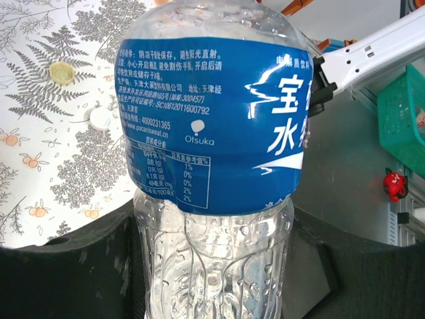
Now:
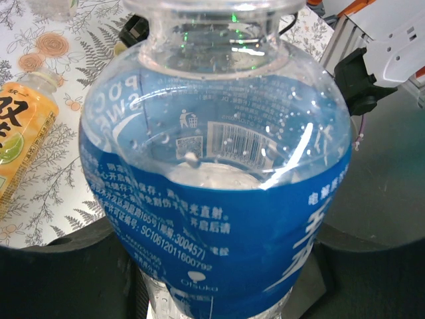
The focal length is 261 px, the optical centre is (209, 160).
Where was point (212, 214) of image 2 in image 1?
moved
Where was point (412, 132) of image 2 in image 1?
[350, 124]
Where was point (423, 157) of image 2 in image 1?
[360, 145]
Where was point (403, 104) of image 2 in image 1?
[340, 98]
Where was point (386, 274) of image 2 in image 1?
on the gripper
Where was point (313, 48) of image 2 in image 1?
hidden
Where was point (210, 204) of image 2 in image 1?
moved
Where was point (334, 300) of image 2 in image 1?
on the gripper
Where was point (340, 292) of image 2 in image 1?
on the gripper
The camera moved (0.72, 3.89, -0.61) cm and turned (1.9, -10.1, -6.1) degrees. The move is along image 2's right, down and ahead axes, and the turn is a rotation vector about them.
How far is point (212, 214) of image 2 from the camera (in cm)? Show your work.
Match in image 1: it moved, so can't triangulate
Estimated depth ≈ 5.1 cm
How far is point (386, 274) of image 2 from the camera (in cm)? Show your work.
Match in image 1: it moves with the camera, so can't triangulate
Estimated depth ≈ 4.6 cm
